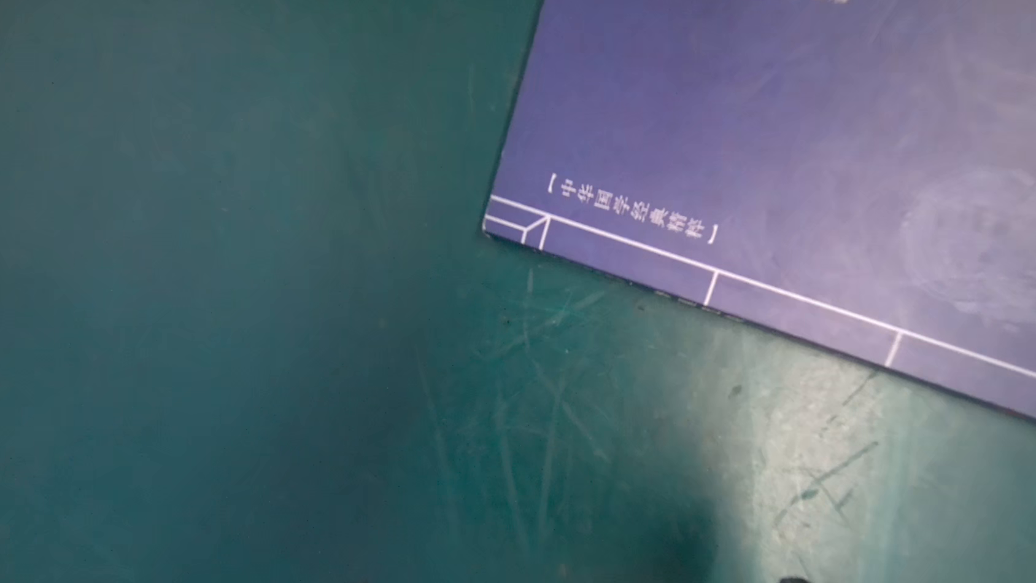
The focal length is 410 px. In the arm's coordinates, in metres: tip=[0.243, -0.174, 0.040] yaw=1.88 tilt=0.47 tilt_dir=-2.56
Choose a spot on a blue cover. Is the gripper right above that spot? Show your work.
Blue cover: pixel (860, 150)
Where the gripper would land: (594, 508)
Error right in the picture: about 0.073 m
Error up in the picture: about 0.098 m
Picture right, in the arm's axes = (cos(yaw), sin(yaw)) = (cos(1.88), sin(1.88)) = (-0.304, 0.953)
Picture up, in the arm's axes = (-sin(yaw), cos(yaw)) = (-0.953, -0.304)
Move = error right * picture right + error up * picture up = 0.073 * (-0.304, 0.953) + 0.098 * (-0.953, -0.304) = (-0.116, 0.040) m
Goal = tip + move = (0.243, -0.174) + (-0.116, 0.040) = (0.127, -0.134) m
Distance to move = sqrt((-0.116)^2 + 0.040^2) = 0.123 m
Lined up (within 0.02 m)? 0.123 >= 0.02, so no
